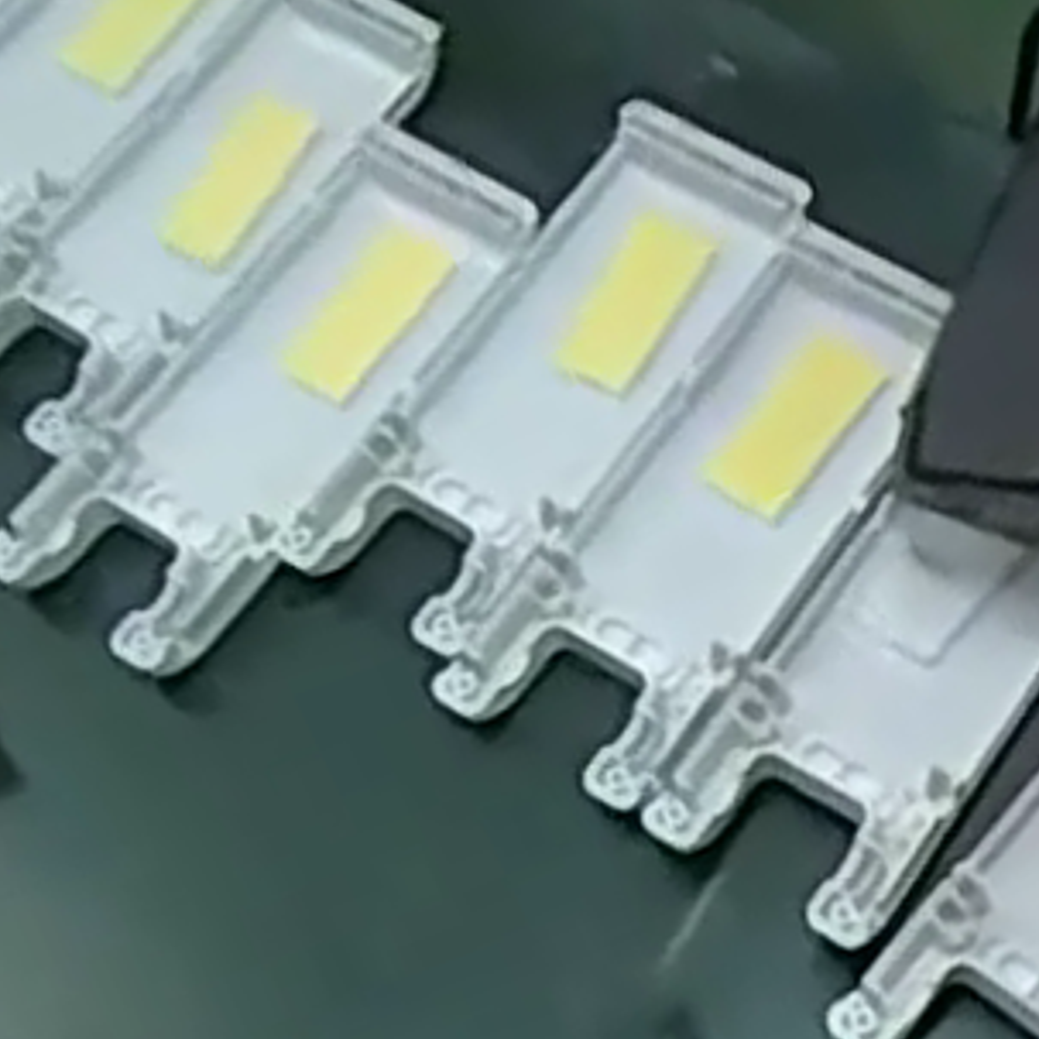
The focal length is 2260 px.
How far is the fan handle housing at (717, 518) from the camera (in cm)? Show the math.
Edge pixels: (861, 250), (493, 717)
True size: about 9.8 cm
Apparent size = sqrt((861 - 493)^2 + (717 - 250)^2) = 595 px
Depth = focal length * true size / apparent size = 2260 * 9.8 / 595 = 37.2 cm
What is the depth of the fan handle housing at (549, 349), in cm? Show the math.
Edge pixels: (800, 180), (429, 656)
True size: about 10.3 cm
Apparent size = sqrt((800 - 429)^2 + (656 - 180)^2) = 604 px
Depth = focal length * true size / apparent size = 2260 * 10.3 / 604 = 38.5 cm
